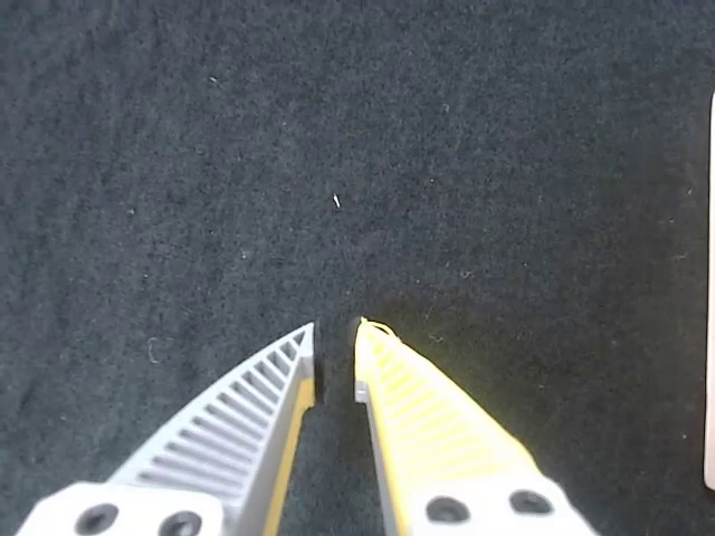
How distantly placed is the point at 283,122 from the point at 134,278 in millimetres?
67

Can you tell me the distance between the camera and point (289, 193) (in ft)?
0.52

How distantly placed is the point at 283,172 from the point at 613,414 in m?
0.12

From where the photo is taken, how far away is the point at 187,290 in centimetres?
15.5

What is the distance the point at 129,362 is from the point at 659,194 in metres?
0.17

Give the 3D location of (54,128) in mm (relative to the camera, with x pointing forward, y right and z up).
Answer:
(162, -93, 42)

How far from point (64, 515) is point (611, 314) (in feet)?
0.48

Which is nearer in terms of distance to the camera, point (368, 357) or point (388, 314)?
point (368, 357)

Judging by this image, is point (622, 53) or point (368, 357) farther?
point (622, 53)

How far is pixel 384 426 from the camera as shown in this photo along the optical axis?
0.324ft

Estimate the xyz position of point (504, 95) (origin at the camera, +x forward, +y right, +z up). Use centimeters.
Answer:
(16.2, 5.1, 5.3)

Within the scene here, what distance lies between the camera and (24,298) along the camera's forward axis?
6.15 inches

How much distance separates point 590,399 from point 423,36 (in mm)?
124

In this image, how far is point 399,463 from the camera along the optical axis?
0.287 feet

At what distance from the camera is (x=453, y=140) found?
0.528ft

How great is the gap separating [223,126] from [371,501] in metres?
0.12

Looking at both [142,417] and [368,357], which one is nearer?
[368,357]

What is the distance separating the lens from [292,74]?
0.16 meters

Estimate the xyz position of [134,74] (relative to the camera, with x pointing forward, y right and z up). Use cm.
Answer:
(16.4, -6.8, 6.0)

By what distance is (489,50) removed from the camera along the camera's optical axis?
164 mm

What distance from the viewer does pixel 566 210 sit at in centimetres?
15.8
